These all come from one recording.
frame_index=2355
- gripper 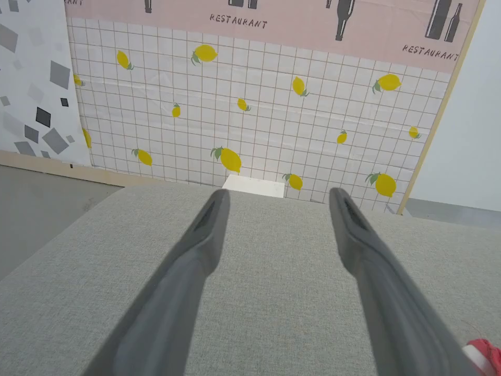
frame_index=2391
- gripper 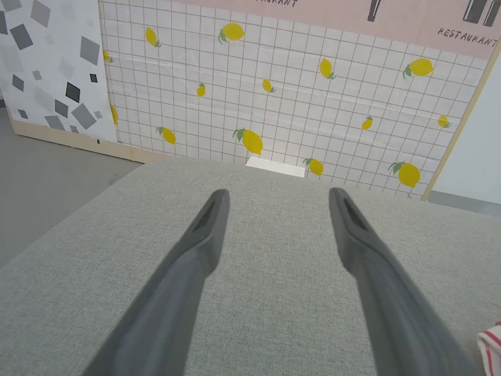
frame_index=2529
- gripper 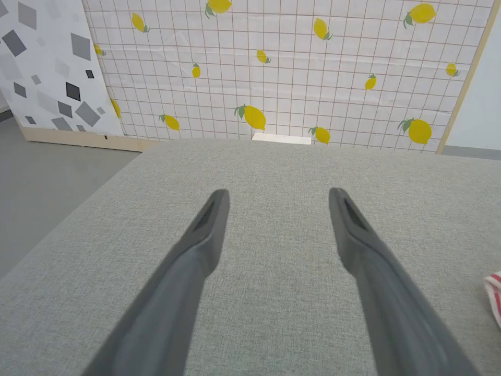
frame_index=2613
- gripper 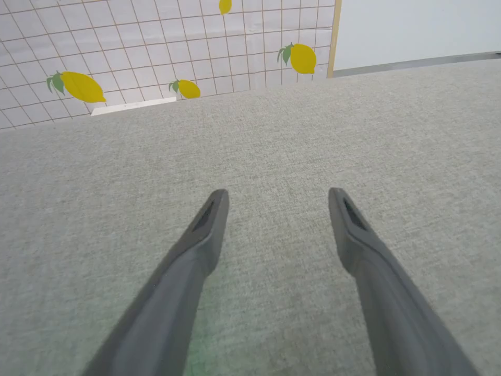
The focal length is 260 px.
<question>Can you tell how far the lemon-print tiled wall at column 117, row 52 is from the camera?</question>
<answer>approx. 61.9 centimeters</answer>
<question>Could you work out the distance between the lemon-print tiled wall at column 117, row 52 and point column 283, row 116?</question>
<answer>approx. 61.7 centimeters</answer>
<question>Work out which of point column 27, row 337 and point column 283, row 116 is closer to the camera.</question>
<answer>point column 27, row 337</answer>
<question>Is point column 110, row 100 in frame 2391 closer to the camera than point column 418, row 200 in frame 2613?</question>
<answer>no</answer>
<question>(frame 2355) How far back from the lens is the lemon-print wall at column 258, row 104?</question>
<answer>approx. 86.3 centimeters</answer>
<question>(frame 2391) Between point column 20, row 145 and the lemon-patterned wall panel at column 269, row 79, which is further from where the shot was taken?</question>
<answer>point column 20, row 145</answer>
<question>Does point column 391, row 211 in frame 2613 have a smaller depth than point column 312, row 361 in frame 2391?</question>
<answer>yes</answer>
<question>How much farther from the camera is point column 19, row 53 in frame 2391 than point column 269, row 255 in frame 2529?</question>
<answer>76.7 centimeters</answer>
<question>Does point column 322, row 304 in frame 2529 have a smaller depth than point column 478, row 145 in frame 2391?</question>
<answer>yes</answer>
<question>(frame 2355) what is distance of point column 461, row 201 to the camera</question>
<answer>approx. 109.9 centimeters</answer>
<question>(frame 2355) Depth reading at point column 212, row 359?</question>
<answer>approx. 21.5 centimeters</answer>
